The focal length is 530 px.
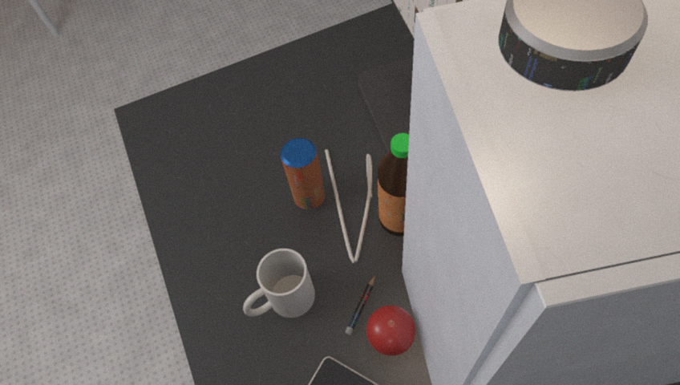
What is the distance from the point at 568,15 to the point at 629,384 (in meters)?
0.49

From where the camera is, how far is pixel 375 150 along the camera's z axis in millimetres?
924

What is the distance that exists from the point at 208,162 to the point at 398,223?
36.5cm

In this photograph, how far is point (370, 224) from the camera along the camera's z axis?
850 mm

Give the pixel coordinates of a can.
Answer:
(303, 172)

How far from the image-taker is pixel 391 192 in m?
0.73

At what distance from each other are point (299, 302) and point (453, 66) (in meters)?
0.47

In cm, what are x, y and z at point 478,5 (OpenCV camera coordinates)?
(10.1, -13.7, 38.6)

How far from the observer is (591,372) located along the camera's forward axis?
0.48m

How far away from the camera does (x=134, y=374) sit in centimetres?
140.4

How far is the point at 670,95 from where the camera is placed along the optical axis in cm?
33.0

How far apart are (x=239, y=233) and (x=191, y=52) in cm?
136.5

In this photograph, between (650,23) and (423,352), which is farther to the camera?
(423,352)

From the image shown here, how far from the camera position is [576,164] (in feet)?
1.02

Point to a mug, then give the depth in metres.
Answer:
[282, 279], 0.809 metres

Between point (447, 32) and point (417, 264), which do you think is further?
point (417, 264)

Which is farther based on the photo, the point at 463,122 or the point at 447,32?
the point at 447,32

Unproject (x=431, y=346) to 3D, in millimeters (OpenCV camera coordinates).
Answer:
(113, 192, 655)

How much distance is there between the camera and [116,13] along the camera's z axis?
85.52 inches
